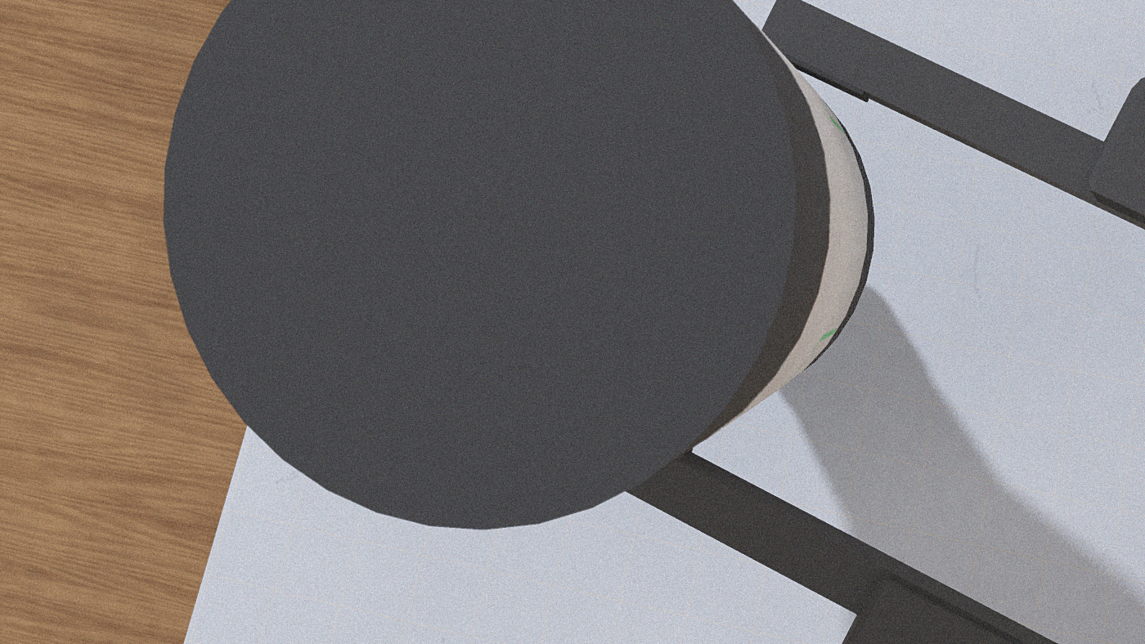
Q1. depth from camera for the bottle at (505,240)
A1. 164 millimeters

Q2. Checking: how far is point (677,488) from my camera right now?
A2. 272 millimeters

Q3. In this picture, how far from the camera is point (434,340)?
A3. 165 millimeters

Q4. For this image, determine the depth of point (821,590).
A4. 268 millimeters

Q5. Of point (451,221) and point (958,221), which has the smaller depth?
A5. point (451,221)

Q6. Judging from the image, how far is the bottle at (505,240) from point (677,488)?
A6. 115 millimeters

